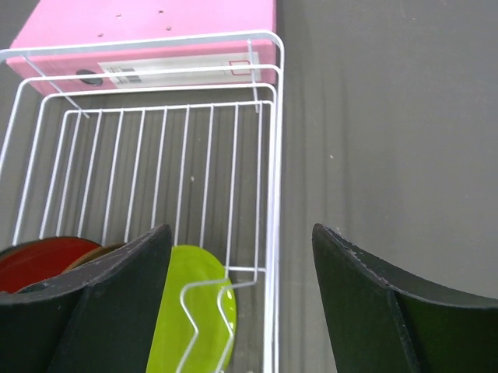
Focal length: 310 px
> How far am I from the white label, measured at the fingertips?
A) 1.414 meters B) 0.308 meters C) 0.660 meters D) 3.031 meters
B)
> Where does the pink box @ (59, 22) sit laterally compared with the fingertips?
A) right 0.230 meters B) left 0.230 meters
B)
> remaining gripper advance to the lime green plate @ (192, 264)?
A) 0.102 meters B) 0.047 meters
B)
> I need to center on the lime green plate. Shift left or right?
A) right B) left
B)
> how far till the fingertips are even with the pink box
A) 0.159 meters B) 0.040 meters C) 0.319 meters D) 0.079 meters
C)
